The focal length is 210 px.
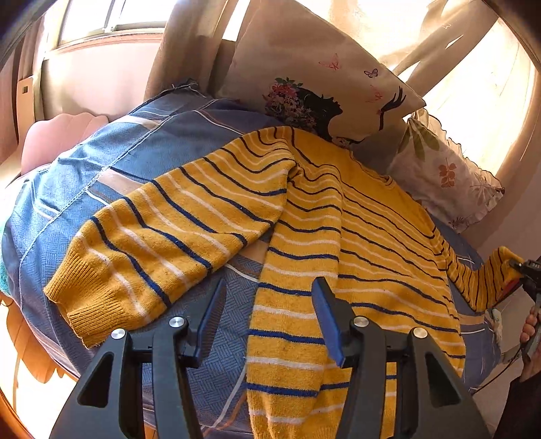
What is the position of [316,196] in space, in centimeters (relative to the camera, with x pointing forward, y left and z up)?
(27.7, -6.5, 4.1)

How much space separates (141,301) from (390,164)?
0.588 meters

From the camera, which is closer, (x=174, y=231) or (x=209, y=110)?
(x=174, y=231)

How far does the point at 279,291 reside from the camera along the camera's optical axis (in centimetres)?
16.8

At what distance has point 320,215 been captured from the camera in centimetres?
24.2

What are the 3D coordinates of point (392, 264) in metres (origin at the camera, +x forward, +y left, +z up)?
(0.256, -0.175, -0.053)

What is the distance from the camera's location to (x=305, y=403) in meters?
0.102

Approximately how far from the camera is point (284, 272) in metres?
0.184

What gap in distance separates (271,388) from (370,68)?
47.1cm

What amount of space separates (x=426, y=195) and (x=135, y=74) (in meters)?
0.977

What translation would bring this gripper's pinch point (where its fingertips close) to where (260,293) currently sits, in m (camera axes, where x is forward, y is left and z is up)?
(0.034, 0.007, -0.020)

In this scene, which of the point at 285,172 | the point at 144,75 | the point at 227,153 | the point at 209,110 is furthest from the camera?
the point at 144,75

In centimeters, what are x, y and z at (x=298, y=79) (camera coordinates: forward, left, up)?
(31.0, -5.4, 27.2)

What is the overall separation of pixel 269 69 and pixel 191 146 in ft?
0.702

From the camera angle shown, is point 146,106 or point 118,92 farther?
point 118,92

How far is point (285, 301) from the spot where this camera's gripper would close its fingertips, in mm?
42

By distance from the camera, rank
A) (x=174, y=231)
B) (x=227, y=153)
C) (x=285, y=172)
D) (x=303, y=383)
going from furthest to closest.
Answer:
(x=227, y=153) > (x=285, y=172) > (x=174, y=231) > (x=303, y=383)

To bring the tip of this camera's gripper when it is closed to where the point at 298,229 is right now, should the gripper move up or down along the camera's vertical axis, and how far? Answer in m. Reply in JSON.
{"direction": "up", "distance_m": 0.032}

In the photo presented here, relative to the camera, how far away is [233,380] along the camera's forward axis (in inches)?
4.66

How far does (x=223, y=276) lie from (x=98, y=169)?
0.664 feet

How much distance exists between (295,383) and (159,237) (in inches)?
5.95

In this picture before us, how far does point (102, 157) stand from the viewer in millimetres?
195

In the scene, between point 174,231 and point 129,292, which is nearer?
point 129,292

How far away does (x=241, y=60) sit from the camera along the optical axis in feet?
1.022

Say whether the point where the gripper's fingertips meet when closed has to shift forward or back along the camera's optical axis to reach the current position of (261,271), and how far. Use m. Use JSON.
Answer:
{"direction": "forward", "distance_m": 0.053}

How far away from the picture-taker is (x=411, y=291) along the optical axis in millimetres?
210

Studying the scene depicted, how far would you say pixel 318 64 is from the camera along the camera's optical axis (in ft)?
0.909
